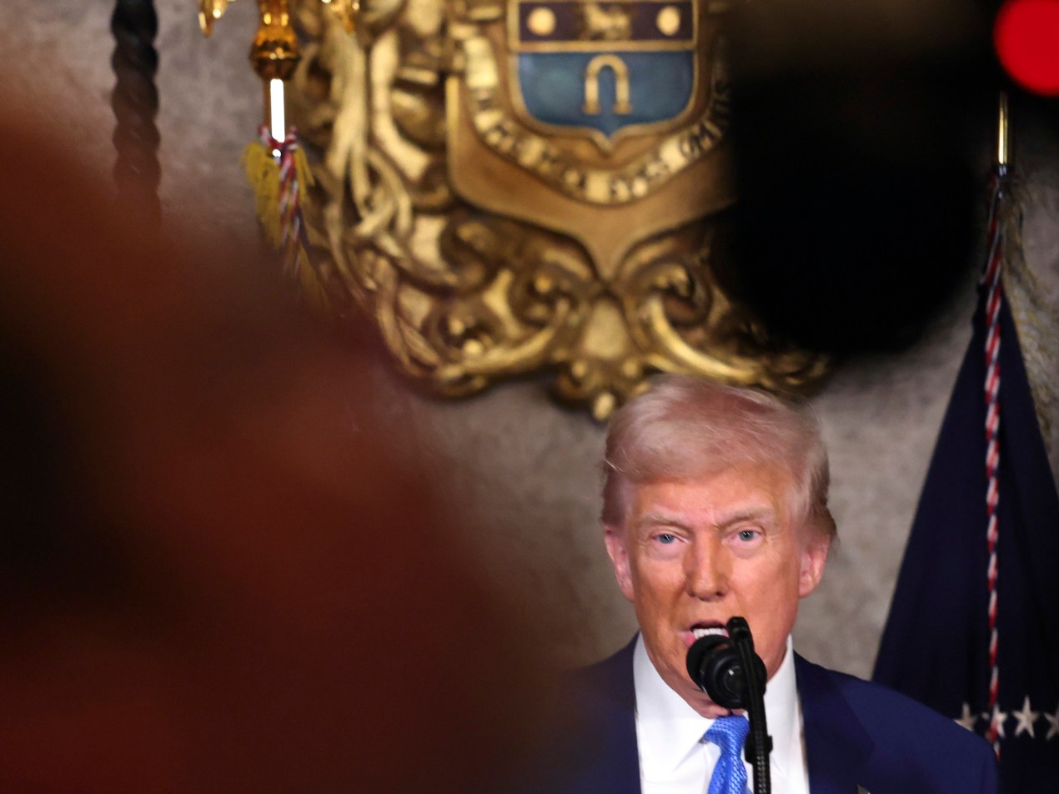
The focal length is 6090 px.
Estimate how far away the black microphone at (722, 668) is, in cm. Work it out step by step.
Edge pixels: (715, 633), (746, 710)
Physical size across the view ~ 6.0 cm
Size in the image = sqrt((746 - 715)**2 + (710 - 633)**2) = 83 px
Distance = focal length * physical size / size in the image = 6090 * 6.0 / 83 = 440.2 cm
